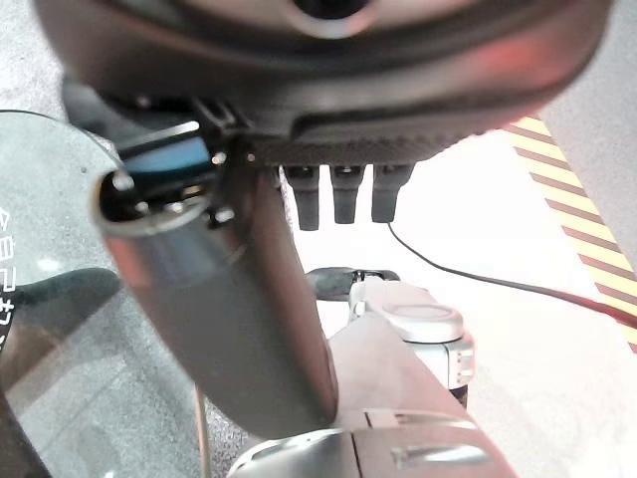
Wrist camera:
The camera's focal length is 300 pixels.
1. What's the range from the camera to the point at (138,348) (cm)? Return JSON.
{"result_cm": 59.8}
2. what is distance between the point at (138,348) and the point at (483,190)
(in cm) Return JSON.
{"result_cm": 77.2}
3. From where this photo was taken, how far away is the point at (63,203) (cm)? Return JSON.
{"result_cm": 58.7}
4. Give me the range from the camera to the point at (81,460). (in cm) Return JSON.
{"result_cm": 57.6}
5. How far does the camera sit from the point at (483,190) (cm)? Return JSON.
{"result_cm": 63.0}
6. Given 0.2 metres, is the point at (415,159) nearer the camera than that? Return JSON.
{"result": true}
